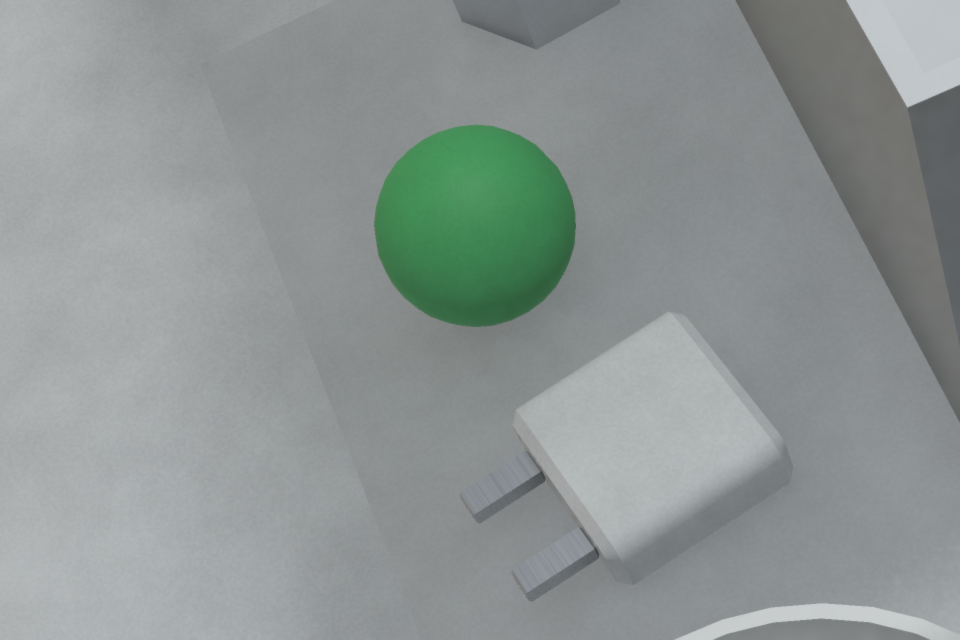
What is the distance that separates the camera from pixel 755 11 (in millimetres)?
534

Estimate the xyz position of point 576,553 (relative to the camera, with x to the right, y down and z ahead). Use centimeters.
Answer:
(1.9, 4.6, 48.5)

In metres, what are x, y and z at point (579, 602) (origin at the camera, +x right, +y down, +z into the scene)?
(0.020, 0.056, 0.492)

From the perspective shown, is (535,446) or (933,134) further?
(535,446)

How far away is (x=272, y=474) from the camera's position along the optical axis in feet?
1.738

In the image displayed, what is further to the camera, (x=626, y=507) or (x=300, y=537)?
(x=300, y=537)

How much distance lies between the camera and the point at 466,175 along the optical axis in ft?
1.652

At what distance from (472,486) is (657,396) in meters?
0.042

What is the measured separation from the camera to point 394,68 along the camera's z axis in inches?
22.92

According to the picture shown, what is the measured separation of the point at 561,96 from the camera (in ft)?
1.849

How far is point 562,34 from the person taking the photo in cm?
57.3

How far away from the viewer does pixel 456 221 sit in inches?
19.74

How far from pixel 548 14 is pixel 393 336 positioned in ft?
0.281

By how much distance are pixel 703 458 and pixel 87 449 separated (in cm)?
14.7

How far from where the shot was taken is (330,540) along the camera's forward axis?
0.517 meters

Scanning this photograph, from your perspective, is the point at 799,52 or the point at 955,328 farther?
the point at 799,52

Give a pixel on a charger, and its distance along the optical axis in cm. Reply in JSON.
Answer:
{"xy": [638, 456], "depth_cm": 48.6}
